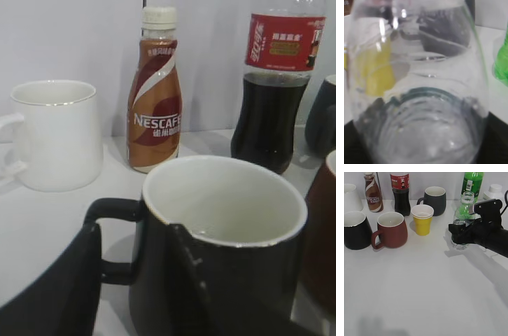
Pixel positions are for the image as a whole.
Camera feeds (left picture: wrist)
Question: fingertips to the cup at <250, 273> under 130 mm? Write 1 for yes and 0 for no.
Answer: 1

